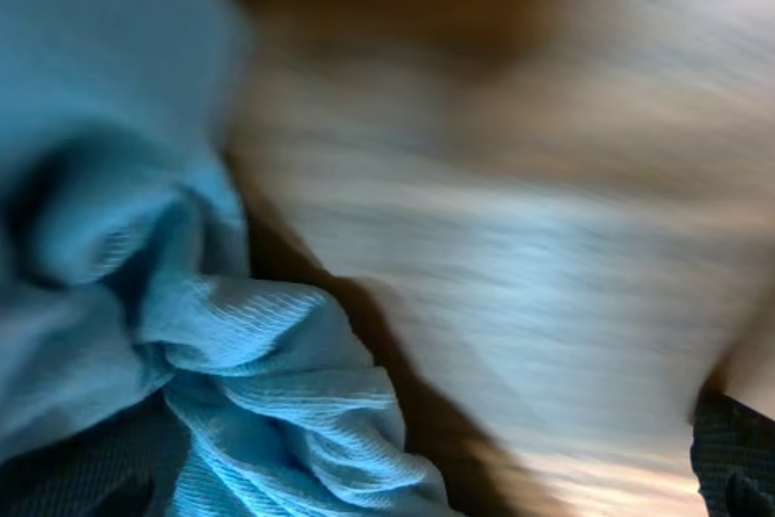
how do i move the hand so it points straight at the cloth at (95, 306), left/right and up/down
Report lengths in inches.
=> left by 1.9 in; up by 1.1 in
